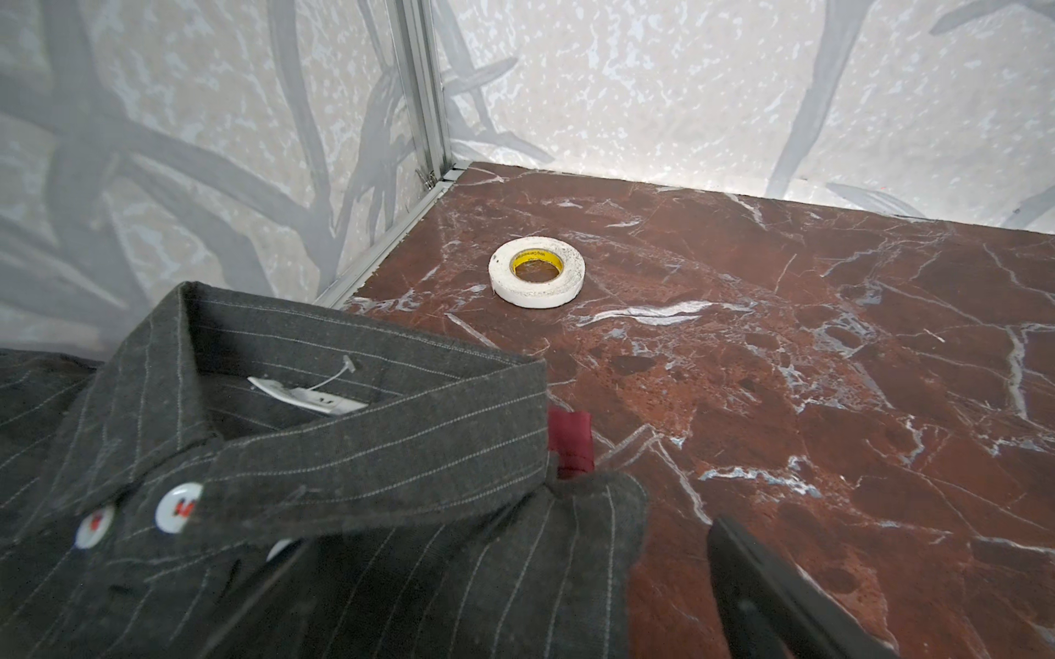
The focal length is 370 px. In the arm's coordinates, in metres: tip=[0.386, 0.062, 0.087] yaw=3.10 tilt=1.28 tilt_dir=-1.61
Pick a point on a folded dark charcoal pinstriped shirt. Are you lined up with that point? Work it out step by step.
Folded dark charcoal pinstriped shirt: at (286, 467)
Spot straight below the gripper: (526, 616)
Error right in the image ≈ -0.061 m
Error up in the image ≈ 0.013 m
Image right, in the arm's axes = (cos(yaw), sin(yaw)) = (cos(3.10), sin(3.10)) = (-0.999, 0.042)
Image up, in the arm's axes = (-sin(yaw), cos(yaw)) = (-0.042, -0.999)
Move = error right × image right + error up × image up = -0.061 × (-0.999, 0.042) + 0.013 × (-0.042, -0.999) = (0.060, -0.016) m
Goal = tip + move = (0.386, 0.062) + (0.060, -0.016) = (0.446, 0.046) m
Length of the move = √(0.060² + (-0.016)²) = 0.062 m
Lined up (within 0.02 m)? 0.062 ≥ 0.02, so no
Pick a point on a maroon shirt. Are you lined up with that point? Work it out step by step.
Maroon shirt: at (570, 440)
Spot straight below the gripper: (526, 616)
Error right in the image ≈ 0.020 m
Error up in the image ≈ 0.050 m
Image right, in the arm's axes = (cos(yaw), sin(yaw)) = (cos(3.10), sin(3.10)) = (-0.999, 0.042)
Image up, in the arm's axes = (-sin(yaw), cos(yaw)) = (-0.042, -0.999)
Move = error right × image right + error up × image up = 0.020 × (-0.999, 0.042) + 0.050 × (-0.042, -0.999) = (-0.022, -0.049) m
Goal = tip + move = (0.386, 0.062) + (-0.022, -0.049) = (0.364, 0.013) m
Length of the move = √((-0.022)² + (-0.049)²) = 0.054 m
Lined up (within 0.02 m)? 0.054 ≥ 0.02, so no
